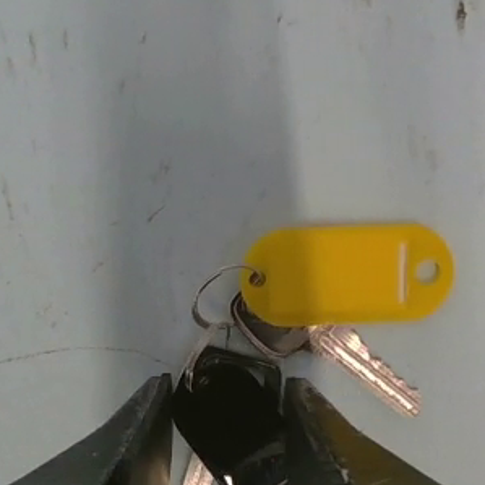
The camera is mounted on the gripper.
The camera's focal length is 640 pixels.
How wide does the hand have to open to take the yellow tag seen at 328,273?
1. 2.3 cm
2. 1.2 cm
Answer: 1.
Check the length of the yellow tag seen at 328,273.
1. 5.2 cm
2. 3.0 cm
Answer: 1.
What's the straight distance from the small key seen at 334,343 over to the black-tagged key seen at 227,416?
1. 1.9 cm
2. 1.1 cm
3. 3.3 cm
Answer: 3.
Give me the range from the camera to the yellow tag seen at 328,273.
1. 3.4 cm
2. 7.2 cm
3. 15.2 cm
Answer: 3.
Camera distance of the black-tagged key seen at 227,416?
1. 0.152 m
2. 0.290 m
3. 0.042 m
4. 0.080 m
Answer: 1.
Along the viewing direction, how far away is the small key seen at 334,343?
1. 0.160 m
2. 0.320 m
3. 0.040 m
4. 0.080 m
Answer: 1.
